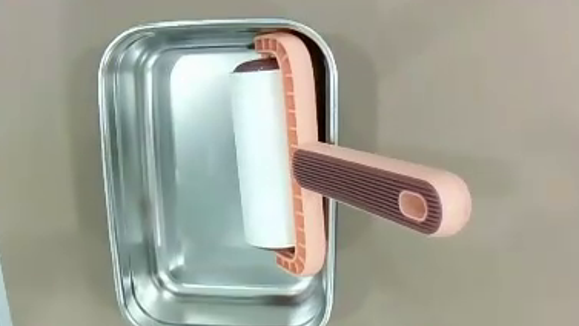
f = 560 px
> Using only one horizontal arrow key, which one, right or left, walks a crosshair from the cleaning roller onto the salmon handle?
right
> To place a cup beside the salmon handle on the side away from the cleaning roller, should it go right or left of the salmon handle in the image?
right
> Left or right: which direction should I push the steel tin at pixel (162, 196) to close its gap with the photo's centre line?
right
